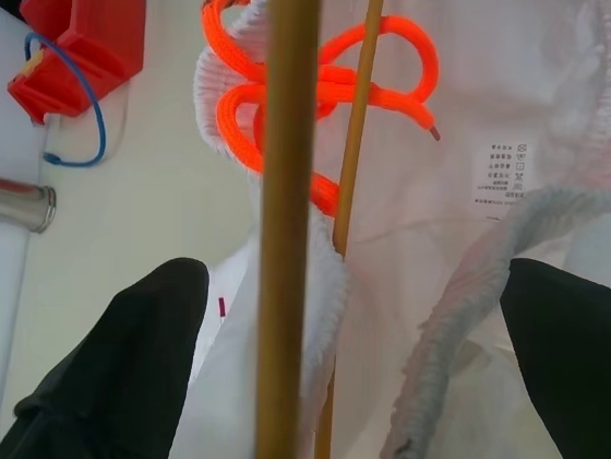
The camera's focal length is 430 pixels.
The spot at pixel (106, 38) — depth? A rough figure will do. Tell me briefly. Maybe 0.44m.
Please determine how far apart the spot at pixel (527, 378) and the spot at pixel (11, 373) are. A rough figure will do. Tell me briefly. Around 0.59m.
What's the depth of the spot at pixel (527, 378) in this frame? A rough figure will do. Tell me briefly. Maybe 0.08m.
Which is closer: the spot at pixel (82, 168), the spot at pixel (482, 313)? Answer in a sentence. The spot at pixel (482, 313) is closer.
camera to the spot at pixel (490, 309) distance pls
A rough figure will do. Tell me briefly. Maybe 0.09m.
Quick one: depth of the spot at pixel (11, 373)? A rough figure will do. Answer in a sentence. It's 0.51m away.
Straight-line distance, the spot at pixel (482, 313) to the spot at pixel (106, 38)? A rough figure will do. Tell me briefly. Around 0.47m, point to point.
